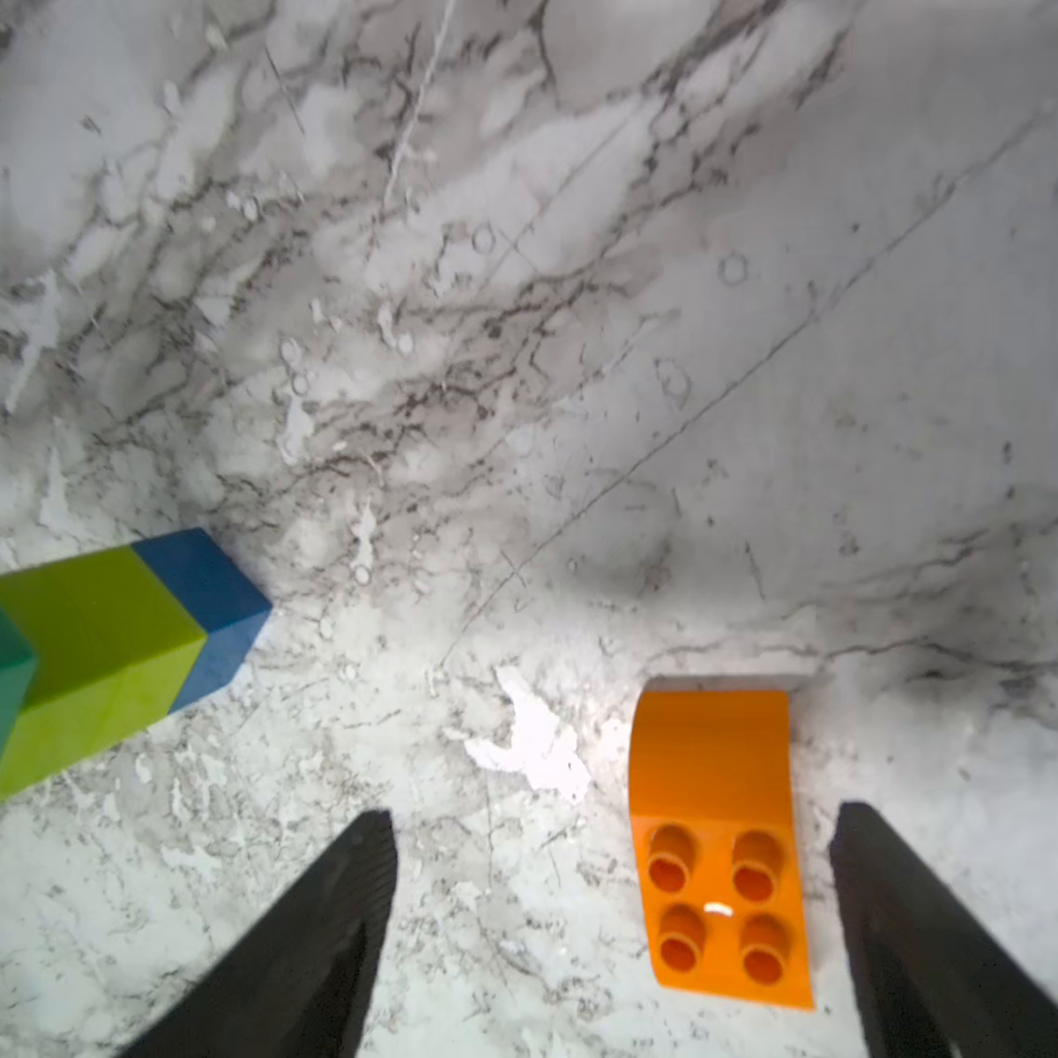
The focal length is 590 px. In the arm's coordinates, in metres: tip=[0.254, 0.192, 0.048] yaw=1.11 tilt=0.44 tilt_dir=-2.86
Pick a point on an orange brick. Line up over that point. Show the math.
Orange brick: at (711, 740)
Spot straight below the gripper: (653, 761)
Gap right in the picture: about 0.012 m
Gap up in the picture: about 0.004 m
Picture right, in the arm's axes = (cos(yaw), sin(yaw)) = (cos(1.11), sin(1.11)) = (0.445, 0.896)
Picture up, in the arm's axes = (-sin(yaw), cos(yaw)) = (-0.896, 0.445)
Move = gap right * picture right + gap up * picture up = 0.012 * (0.445, 0.896) + 0.004 * (-0.896, 0.445) = (0.002, 0.013) m
Target = tip + move = (0.254, 0.192) + (0.002, 0.013) = (0.256, 0.205) m
Distance to move = sqrt(0.002^2 + 0.013^2) = 0.013 m
Lined up before moving (within 0.02 m)? 0.013 < 0.02, so yes
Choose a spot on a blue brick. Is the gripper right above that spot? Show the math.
Blue brick: at (188, 563)
Spot straight below the gripper: (653, 761)
Gap right in the picture: about -0.129 m
Gap up in the picture: about 0.028 m
Picture right, in the arm's axes = (cos(yaw), sin(yaw)) = (cos(1.11), sin(1.11)) = (0.445, 0.896)
Picture up, in the arm's axes = (-sin(yaw), cos(yaw)) = (-0.896, 0.445)
Move = gap right * picture right + gap up * picture up = -0.129 * (0.445, 0.896) + 0.028 * (-0.896, 0.445) = (-0.082, -0.103) m
Target = tip + move = (0.254, 0.192) + (-0.082, -0.103) = (0.172, 0.089) m
Distance to move = sqrt((-0.082)^2 + (-0.103)^2) = 0.132 m
Lined up (within 0.02 m)? 0.132 >= 0.02, so no
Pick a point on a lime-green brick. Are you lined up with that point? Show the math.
Lime-green brick: at (117, 641)
Spot straight below the gripper: (653, 761)
Gap right in the picture: about -0.119 m
Gap up in the picture: about 0.017 m
Picture right, in the arm's axes = (cos(yaw), sin(yaw)) = (cos(1.11), sin(1.11)) = (0.445, 0.896)
Picture up, in the arm's axes = (-sin(yaw), cos(yaw)) = (-0.896, 0.445)
Move = gap right * picture right + gap up * picture up = -0.119 * (0.445, 0.896) + 0.017 * (-0.896, 0.445) = (-0.068, -0.099) m
Target = tip + move = (0.254, 0.192) + (-0.068, -0.099) = (0.186, 0.093) m
Distance to move = sqrt((-0.068)^2 + (-0.099)^2) = 0.120 m
Lined up (within 0.02 m)? 0.120 >= 0.02, so no
